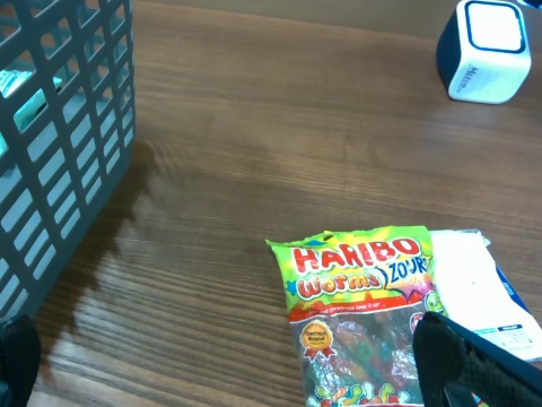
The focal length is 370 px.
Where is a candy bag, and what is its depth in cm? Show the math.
Pixel: (361, 295)
Edges: (292, 331), (441, 307)
Apparent span = sqrt((441 - 292)**2 + (331 - 307)**2) = 151 px
Physical span ~ 11.4 cm
Distance = focal length * physical span / apparent span = 370 * 11.4 / 151 = 27.9 cm
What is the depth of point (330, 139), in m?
0.445
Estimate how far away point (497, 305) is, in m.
0.295
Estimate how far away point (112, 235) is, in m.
0.348
